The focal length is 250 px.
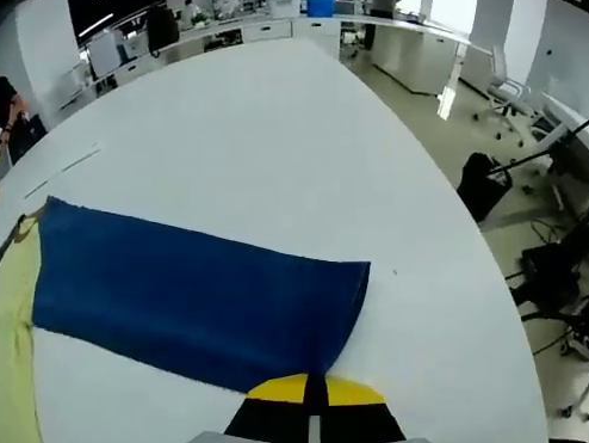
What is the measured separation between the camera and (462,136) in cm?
177.8

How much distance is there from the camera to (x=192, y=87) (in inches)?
17.87

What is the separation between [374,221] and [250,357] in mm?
130

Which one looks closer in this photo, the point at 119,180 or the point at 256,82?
the point at 119,180

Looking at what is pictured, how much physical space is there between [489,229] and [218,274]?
1586 mm

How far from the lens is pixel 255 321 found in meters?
0.127

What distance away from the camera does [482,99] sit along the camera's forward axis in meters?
2.381

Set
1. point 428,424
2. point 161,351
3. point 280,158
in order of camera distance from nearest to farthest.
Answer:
point 428,424 → point 161,351 → point 280,158

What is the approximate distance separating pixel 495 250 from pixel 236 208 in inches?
58.66

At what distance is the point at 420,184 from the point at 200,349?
0.711 feet

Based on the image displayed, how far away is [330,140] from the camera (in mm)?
263

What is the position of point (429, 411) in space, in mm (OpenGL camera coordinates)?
(70, -97, -90)

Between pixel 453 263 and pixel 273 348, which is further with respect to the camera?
pixel 453 263

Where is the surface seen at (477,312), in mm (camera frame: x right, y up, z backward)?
(118, -55, -124)

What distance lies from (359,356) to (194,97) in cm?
47.7

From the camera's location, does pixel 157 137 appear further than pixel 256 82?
No

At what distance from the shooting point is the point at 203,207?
0.212 meters

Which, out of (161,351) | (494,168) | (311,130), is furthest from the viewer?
(494,168)

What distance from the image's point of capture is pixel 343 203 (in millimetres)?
199

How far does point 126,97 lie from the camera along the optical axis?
1.802ft

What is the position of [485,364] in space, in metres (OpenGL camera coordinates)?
(0.113, -0.080, -0.098)

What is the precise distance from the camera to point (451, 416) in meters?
0.085

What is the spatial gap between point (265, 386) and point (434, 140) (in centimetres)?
210.2
